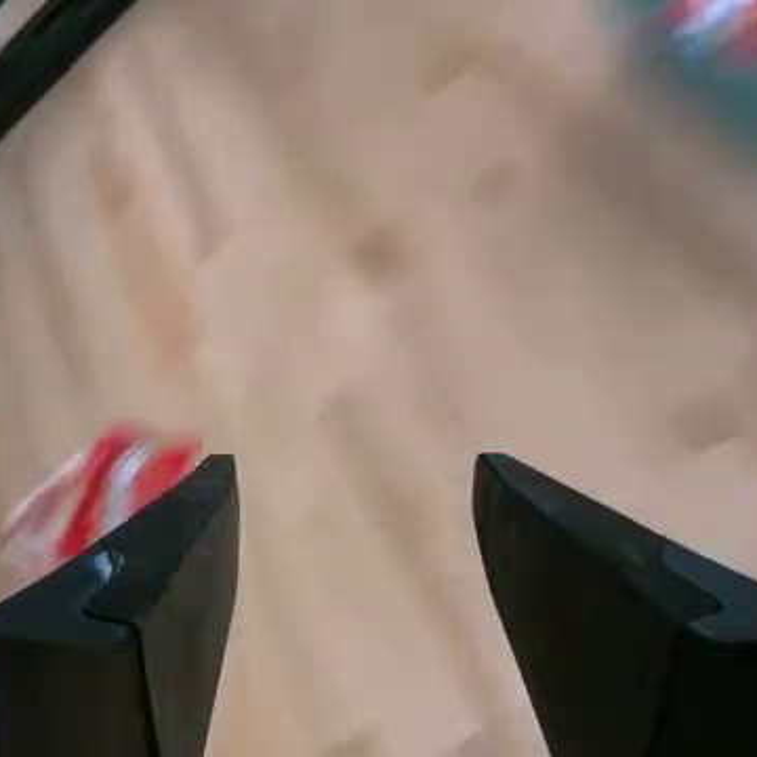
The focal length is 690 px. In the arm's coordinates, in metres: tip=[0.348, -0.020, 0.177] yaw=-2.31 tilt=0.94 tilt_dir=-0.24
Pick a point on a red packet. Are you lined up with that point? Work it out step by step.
Red packet: at (106, 484)
Where the gripper would land, going straight down: (610, 601)
Gap right in the image: about -0.253 m
Gap up in the image: about 0.076 m
Image right, in the arm's axes = (cos(yaw), sin(yaw)) = (cos(-2.31), sin(-2.31)) = (-0.674, -0.739)
Image up, in the arm's axes = (-sin(yaw), cos(yaw)) = (0.739, -0.674)
Move = gap right * image right + gap up * image up = -0.253 * (-0.674, -0.739) + 0.076 * (0.739, -0.674) = (0.227, 0.136) m
Target = tip + move = (0.348, -0.020) + (0.227, 0.136) = (0.575, 0.116) m
Length of the move = sqrt(0.227^2 + 0.136^2) = 0.265 m
Lined up (within 0.02 m)? 0.265 >= 0.02, so no
